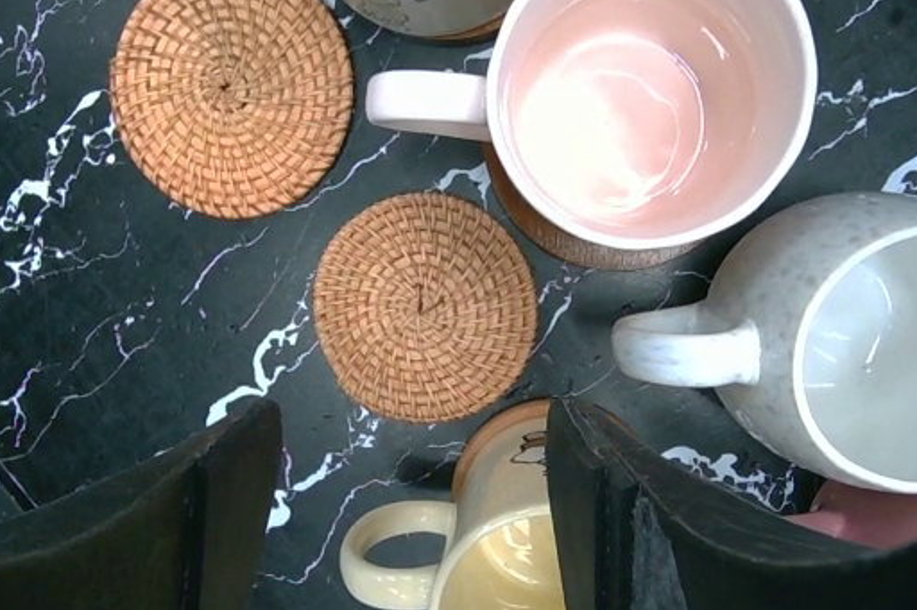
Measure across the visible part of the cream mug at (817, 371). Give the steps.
Real size ≈ 8.6 cm
Endpoints: (817, 199), (817, 473)
Size in the image = 473 − 199 = 274 px
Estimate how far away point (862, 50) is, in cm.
26.9
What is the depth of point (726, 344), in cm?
20.9
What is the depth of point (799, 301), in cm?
19.9
